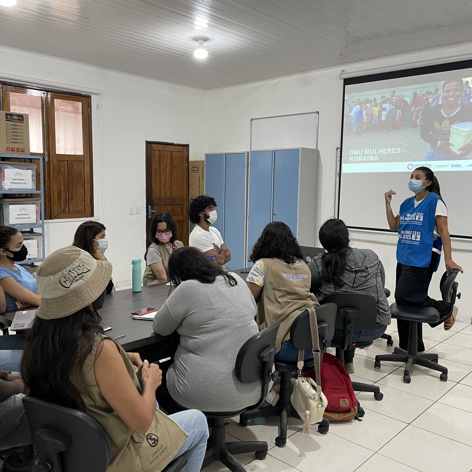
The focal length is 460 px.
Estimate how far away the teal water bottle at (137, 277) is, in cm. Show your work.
Opposite edges: (136, 259), (137, 292)
Actual span ≈ 22.2 cm
Span in pixels = √((137 - 136)² + (292 - 259)²) = 33 px
Distance from the camera = focal length × actual span / span in pixels = 460 × 22.2 / 33 = 309.5 cm
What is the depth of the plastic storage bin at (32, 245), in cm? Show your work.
Opposite edges: (29, 231), (29, 260)
Actual span ≈ 30.5 cm
Span in pixels = 260 - 231 = 29 px
Distance from the camera = focal length × actual span / span in pixels = 460 × 30.5 / 29 = 483.8 cm
